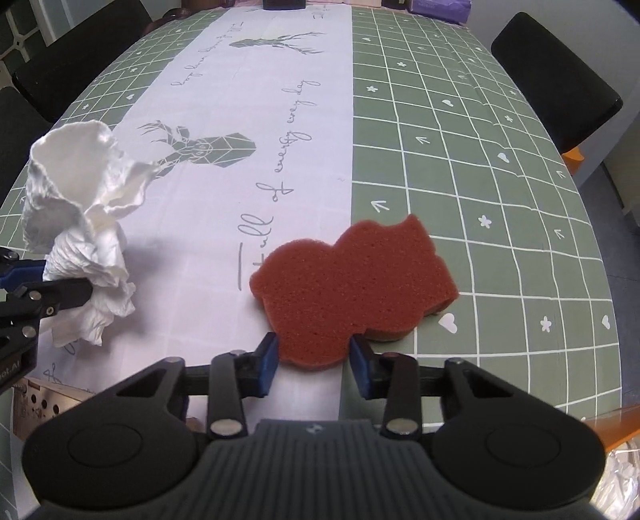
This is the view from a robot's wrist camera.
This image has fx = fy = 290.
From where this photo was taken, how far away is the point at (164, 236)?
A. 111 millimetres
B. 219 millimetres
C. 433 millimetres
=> B
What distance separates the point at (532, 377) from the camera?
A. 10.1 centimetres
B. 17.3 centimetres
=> B
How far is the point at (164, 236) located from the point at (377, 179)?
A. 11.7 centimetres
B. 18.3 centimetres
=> B
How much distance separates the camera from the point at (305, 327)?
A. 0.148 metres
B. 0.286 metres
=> A
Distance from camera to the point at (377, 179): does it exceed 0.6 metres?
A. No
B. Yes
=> A
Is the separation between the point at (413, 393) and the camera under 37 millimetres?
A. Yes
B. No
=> B
